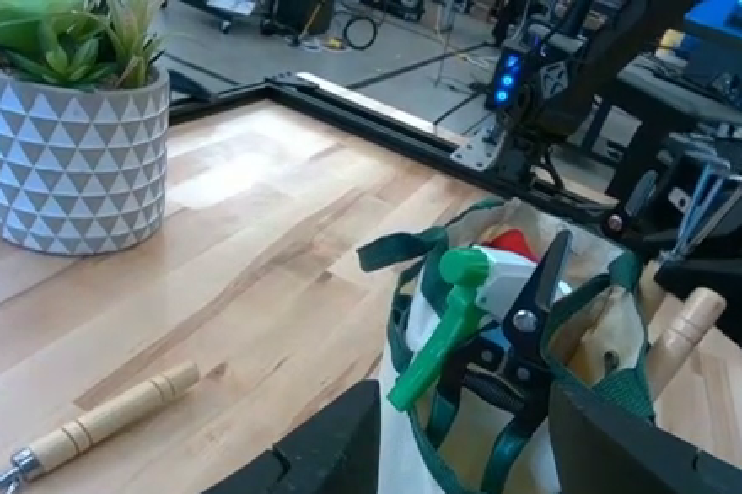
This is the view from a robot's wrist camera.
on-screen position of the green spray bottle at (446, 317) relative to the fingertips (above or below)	above
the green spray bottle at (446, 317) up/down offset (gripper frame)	down: 1 in
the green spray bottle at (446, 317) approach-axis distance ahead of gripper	4 in
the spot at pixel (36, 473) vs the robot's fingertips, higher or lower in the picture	lower
